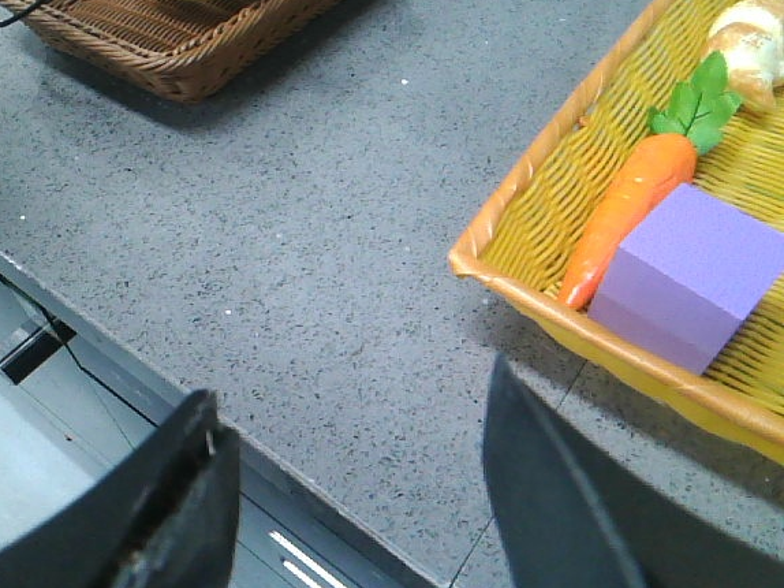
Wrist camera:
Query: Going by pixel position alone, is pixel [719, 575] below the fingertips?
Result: yes
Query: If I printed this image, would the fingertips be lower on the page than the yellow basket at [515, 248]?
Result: yes
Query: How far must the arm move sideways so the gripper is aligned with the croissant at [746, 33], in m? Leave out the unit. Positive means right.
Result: +0.254
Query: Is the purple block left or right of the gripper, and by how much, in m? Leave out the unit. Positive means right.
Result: +0.153
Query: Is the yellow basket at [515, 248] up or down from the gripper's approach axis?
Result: down
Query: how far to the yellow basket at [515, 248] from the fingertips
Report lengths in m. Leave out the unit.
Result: 0.248
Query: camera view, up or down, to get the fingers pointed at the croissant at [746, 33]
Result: up
